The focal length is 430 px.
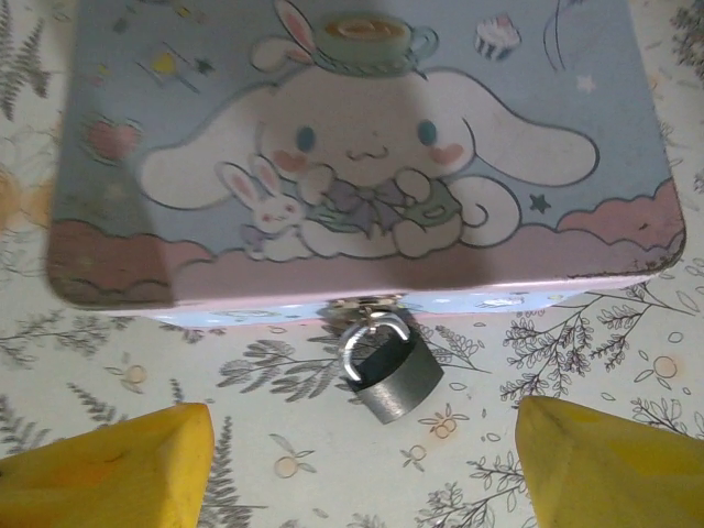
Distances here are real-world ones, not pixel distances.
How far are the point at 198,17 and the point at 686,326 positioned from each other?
0.727 ft

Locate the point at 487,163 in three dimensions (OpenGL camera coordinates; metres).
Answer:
(0.037, 0.028, -0.120)

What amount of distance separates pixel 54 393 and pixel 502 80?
0.21 meters

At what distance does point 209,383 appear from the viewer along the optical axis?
0.582 feet

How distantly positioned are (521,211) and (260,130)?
77 mm

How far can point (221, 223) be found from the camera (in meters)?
0.12

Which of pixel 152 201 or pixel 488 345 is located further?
pixel 488 345

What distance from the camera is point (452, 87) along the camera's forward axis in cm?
12.5

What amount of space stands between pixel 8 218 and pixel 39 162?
0.099 ft

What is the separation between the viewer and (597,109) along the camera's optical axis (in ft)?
0.40

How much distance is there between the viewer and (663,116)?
8.13 inches

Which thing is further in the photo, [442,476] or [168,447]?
[442,476]

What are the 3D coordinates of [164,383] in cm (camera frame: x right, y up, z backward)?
(-8.0, -4.9, -17.7)

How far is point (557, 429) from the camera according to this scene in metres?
0.07

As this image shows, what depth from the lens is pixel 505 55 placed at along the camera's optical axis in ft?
0.42

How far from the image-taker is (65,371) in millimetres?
179

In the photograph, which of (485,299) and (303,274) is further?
(485,299)
